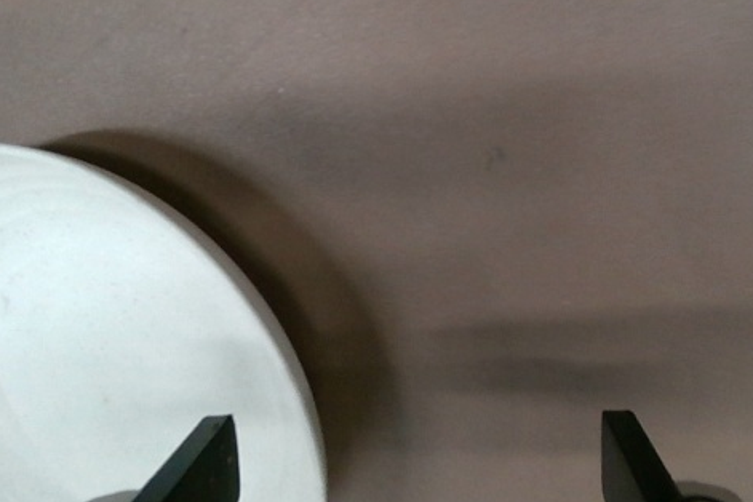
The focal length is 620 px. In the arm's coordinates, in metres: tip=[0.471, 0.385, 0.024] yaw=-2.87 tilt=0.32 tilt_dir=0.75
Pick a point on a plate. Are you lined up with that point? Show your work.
Plate: at (103, 325)
Spot straight below the gripper: (446, 378)
Gap right in the image: about -0.127 m
Gap up in the image: about 0.002 m
Image right, in the arm's axes = (cos(yaw), sin(yaw)) = (cos(-2.87), sin(-2.87)) = (-0.963, -0.268)
Image up, in the arm's axes = (-sin(yaw), cos(yaw)) = (0.268, -0.963)
Move = gap right * image right + gap up * image up = -0.127 * (-0.963, -0.268) + 0.002 * (0.268, -0.963) = (0.123, 0.032) m
Goal = tip + move = (0.471, 0.385) + (0.123, 0.032) = (0.594, 0.417) m
Length of the move = sqrt(0.123^2 + 0.032^2) = 0.127 m
Lined up (within 0.02 m)? 0.127 >= 0.02, so no
